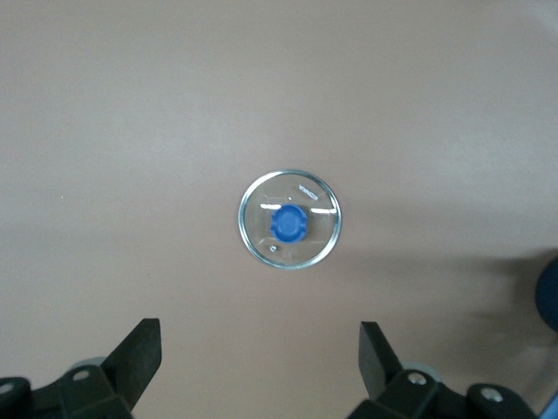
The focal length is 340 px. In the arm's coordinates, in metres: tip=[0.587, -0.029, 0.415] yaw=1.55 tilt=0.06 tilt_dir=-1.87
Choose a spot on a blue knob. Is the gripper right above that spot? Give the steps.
Blue knob: pixel (289, 220)
Where the gripper would land: (288, 236)
Gap right in the picture ≈ 0.003 m
Gap up in the picture ≈ 0.025 m
Picture right, in the arm's axes = (cos(yaw), sin(yaw)) = (cos(1.55), sin(1.55)) = (0.021, 1.000)
Picture up, in the arm's axes = (-sin(yaw), cos(yaw)) = (-1.000, 0.021)
Move = gap right × picture right + gap up × picture up = 0.003 × (0.021, 1.000) + 0.025 × (-1.000, 0.021) = (-0.025, 0.004) m
Goal = tip + move = (0.587, -0.029) + (-0.025, 0.004) = (0.562, -0.025) m
Distance to move = √((-0.025)² + 0.004²) = 0.025 m
Lined up (within 0.02 m)? 0.025 ≥ 0.02, so no
